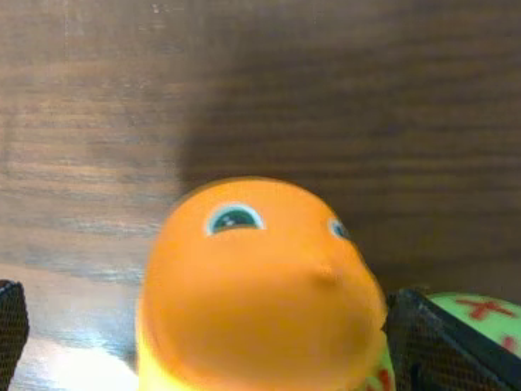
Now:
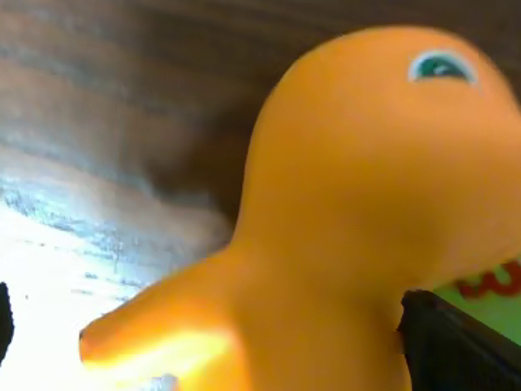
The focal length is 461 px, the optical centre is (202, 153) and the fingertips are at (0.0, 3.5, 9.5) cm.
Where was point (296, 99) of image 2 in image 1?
[154, 261]
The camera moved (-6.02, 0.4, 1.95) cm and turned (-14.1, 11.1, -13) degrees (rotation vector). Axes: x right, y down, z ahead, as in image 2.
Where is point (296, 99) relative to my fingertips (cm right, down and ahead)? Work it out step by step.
Match in image 1: (154, 261)
Lens distortion: small
With the camera's turn undone = (154, 261) rotated by (14.1, -11.1, 13) degrees = (52, 124)
Disparity in x = 52 - 296 = -244 px
Pixels from centre = 52 - 202 = -150 px
Depth = (focal length · move right - pixels from centre · move ahead) / disparity = (461 · (-6.02) - (-150) · 1.95) / (-244) = (-2775.22 - (-292.5)) / (-244) = -2482.72 / (-244) = 10.2 cm
Right of the camera = (x - centre x) · depth / focal length = (296 - 202) · 10.2 / 461 = 2.1 cm
Down from the camera = (y - centre y) · depth / focal length = (99 - 153) · 10.2 / 461 = -1.2 cm
From the fingertips = (right, down, depth) - fingertips = (2.1, -1.2, 10.2) - (0.0, 3.5, 9.5) = (2.1, -4.7, 0.7) cm
Would closing now pinch that exact spot? no
